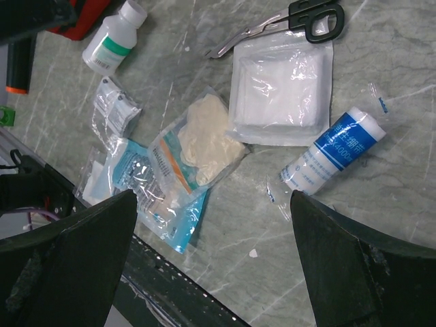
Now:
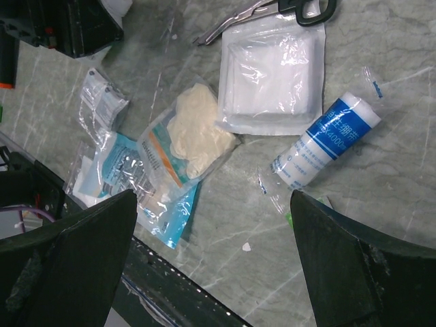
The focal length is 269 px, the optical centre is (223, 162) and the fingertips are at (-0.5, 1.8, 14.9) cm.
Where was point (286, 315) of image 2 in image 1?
[291, 321]
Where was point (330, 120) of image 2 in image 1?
[337, 133]
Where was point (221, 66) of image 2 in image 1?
[232, 78]
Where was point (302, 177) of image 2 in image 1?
[309, 186]
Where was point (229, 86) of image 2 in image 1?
[240, 97]
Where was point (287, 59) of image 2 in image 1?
[297, 74]
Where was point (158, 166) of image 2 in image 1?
[168, 173]
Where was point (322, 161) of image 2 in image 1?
[329, 172]
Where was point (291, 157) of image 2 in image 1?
[300, 167]
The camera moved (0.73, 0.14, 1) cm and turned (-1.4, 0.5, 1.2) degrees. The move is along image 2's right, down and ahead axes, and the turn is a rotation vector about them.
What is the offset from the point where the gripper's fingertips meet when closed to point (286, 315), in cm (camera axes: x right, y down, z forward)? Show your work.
In image 1: (291, 321)
Lens distortion: small
With the camera's turn undone = (291, 321) rotated by (1.4, -0.5, -1.2) degrees = (291, 311)
Parallax in x = 291 - 286 = 5 px, too small to triangulate
Depth ~ 24.5 cm
Right of the camera ~ 5.8 cm
Down from the camera ~ 14.2 cm
From the fingertips = (right, down, depth) - fingertips = (5.8, 14.2, 24.5) - (-0.5, 1.8, 14.9) = (6.3, 12.4, 9.6) cm
Between the fingers? no
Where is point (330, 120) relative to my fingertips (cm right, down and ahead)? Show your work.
In image 1: (337, 133)
Lens distortion: small
With the camera's turn undone = (337, 133) rotated by (1.4, -0.5, -1.2) degrees = (334, 124)
Parallax in x = 334 - 330 = 4 px, too small to triangulate
Depth ~ 19.1 cm
Right of the camera = (x - centre x) * depth / focal length = (330 - 223) * 19.1 / 269 = 7.6 cm
Down from the camera = (y - centre y) * depth / focal length = (120 - 162) * 19.1 / 269 = -3.0 cm
From the fingertips = (right, down, depth) - fingertips = (7.6, -3.0, 19.1) - (-0.5, 1.8, 14.9) = (8.1, -4.8, 4.2) cm
Between the fingers? no
